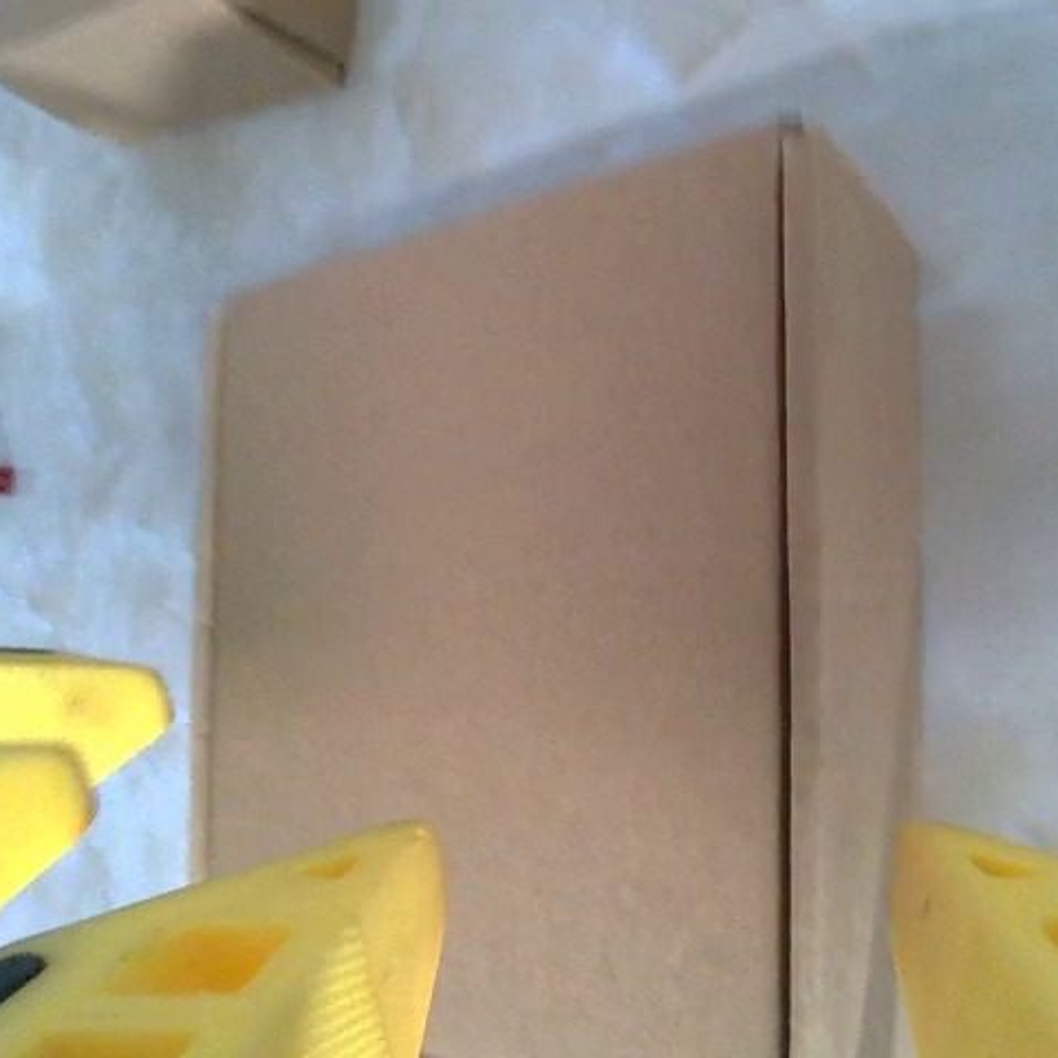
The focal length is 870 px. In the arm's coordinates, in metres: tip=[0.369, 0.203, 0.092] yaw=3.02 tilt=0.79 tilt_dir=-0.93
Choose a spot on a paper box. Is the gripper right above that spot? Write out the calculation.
Paper box: at (565, 567)
Spot straight below the gripper: (780, 819)
Gap right in the picture ≈ -0.036 m
Gap up in the picture ≈ 0.035 m
Picture right, in the arm's axes = (cos(yaw), sin(yaw)) = (cos(3.02), sin(3.02)) = (-0.993, 0.121)
Picture up, in the arm's axes = (-sin(yaw), cos(yaw)) = (-0.121, -0.993)
Move = gap right × picture right + gap up × picture up = -0.036 × (-0.993, 0.121) + 0.035 × (-0.121, -0.993) = (0.032, -0.039) m
New position = tip + move = (0.369, 0.203) + (0.032, -0.039) = (0.401, 0.164) m
Distance to move = √(0.032² + (-0.039)²) = 0.050 m
Lined up (within 0.02 m)? 0.050 ≥ 0.02, so no
